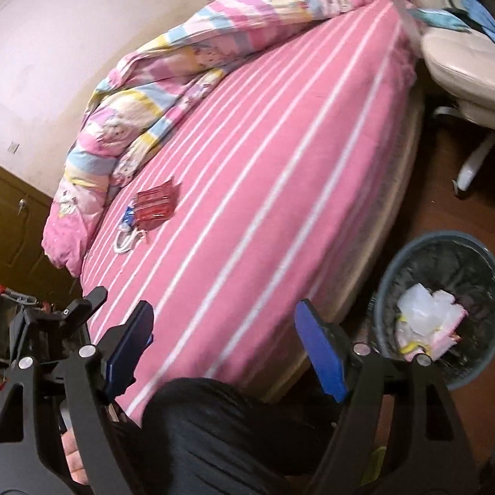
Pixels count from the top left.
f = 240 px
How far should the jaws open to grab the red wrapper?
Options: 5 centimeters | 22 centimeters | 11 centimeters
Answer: 11 centimeters
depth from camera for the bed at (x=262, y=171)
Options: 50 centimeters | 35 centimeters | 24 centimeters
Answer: 35 centimeters
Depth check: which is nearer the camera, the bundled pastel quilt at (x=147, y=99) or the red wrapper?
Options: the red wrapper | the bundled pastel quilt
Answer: the red wrapper
